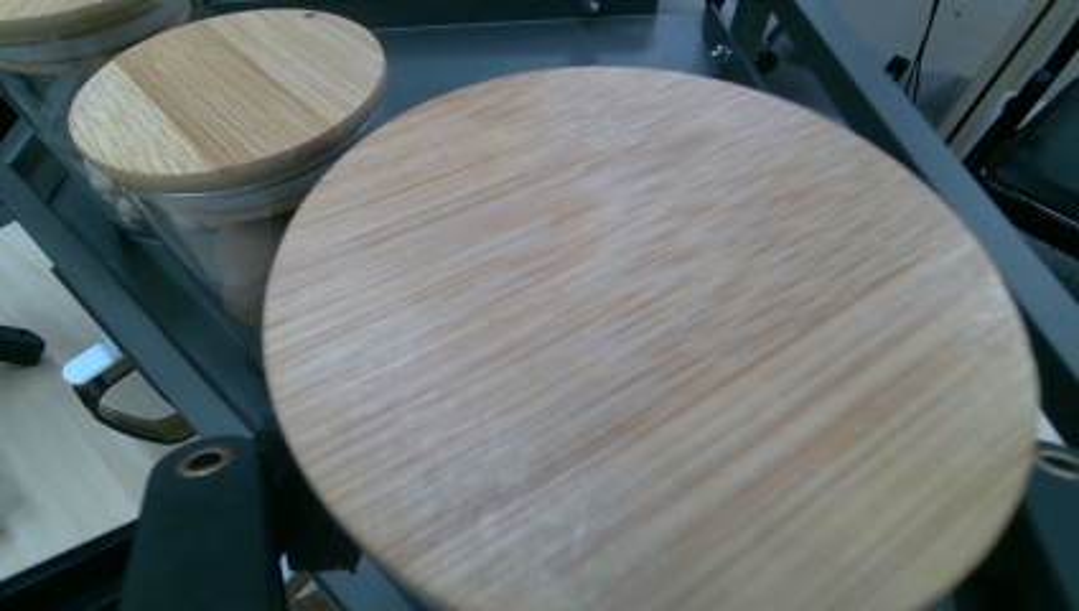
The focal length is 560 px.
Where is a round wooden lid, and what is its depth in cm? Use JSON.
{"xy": [235, 98], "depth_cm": 11.5}
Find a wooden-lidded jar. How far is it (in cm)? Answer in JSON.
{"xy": [62, 34], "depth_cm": 13.3}
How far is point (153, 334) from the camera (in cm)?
16.3
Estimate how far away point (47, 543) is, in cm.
26.1
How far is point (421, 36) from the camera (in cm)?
27.8
